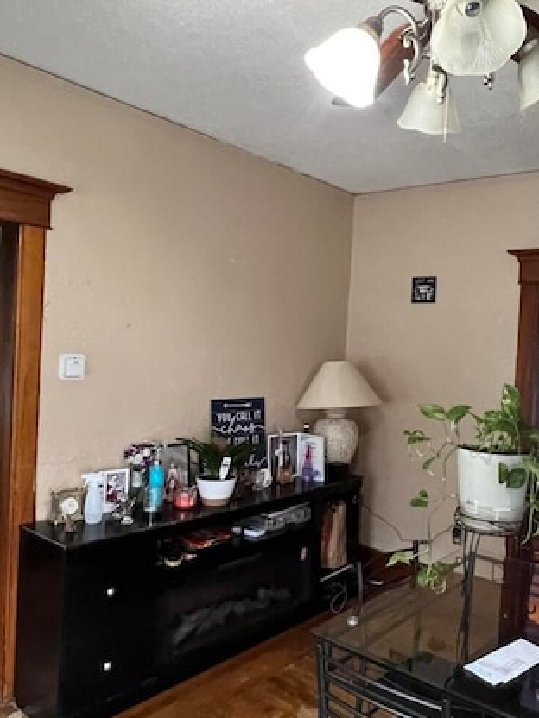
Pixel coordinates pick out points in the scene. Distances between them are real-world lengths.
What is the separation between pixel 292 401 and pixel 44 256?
5.24 ft

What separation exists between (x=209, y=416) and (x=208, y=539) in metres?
0.67

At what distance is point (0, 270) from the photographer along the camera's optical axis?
2.67m

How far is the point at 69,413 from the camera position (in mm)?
2709

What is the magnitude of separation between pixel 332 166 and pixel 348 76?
2.27m

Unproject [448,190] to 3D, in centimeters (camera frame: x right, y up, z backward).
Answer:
(106, 98, -343)

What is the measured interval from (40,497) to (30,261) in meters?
0.95

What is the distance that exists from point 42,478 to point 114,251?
3.30 ft

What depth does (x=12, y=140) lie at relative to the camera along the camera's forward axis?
251 cm

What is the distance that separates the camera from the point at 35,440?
261 cm

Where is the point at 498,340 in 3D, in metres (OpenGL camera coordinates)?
(1.28, 0.10, -3.20)

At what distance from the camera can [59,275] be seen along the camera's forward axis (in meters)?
2.66

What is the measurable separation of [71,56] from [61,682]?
2287mm

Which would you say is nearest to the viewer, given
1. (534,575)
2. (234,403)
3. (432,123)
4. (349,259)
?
(432,123)

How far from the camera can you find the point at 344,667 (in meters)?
1.66

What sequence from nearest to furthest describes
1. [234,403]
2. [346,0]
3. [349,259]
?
[346,0], [234,403], [349,259]

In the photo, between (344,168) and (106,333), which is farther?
(344,168)

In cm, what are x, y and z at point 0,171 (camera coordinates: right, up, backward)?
(-96, 69, -244)

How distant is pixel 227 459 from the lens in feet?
9.88

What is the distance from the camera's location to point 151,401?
2.99m

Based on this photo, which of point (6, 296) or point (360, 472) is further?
point (360, 472)

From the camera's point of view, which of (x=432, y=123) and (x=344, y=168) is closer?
(x=432, y=123)

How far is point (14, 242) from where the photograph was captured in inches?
101
